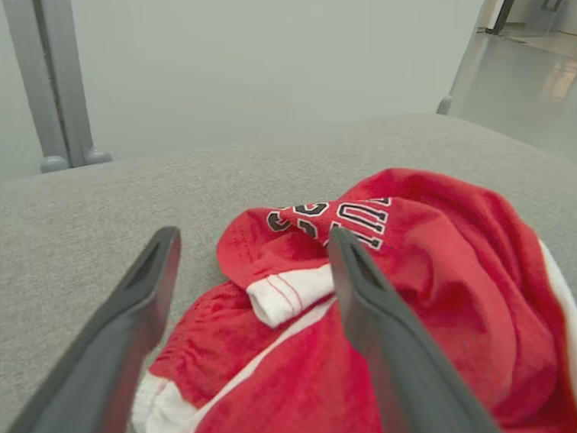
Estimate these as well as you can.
Pick the farther one: the point at x=340, y=179 or the point at x=143, y=276.
the point at x=340, y=179

Tell me how far it is between the point at x=392, y=95 and the point at x=78, y=82.
711 mm

Tell me how far into the scene the point at x=259, y=295 sits, measured from the camera.
149 mm

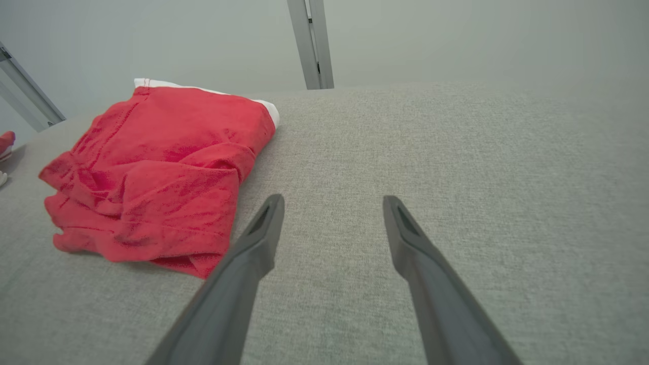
Pick the farther one: the point at x=359, y=279 or the point at x=451, y=197.
the point at x=451, y=197

Tell me how far it is between the point at x=359, y=279 and the point at x=497, y=270.
75 mm

Tell me how far into the scene the point at x=360, y=54 sits, measured from the camera.
583 mm

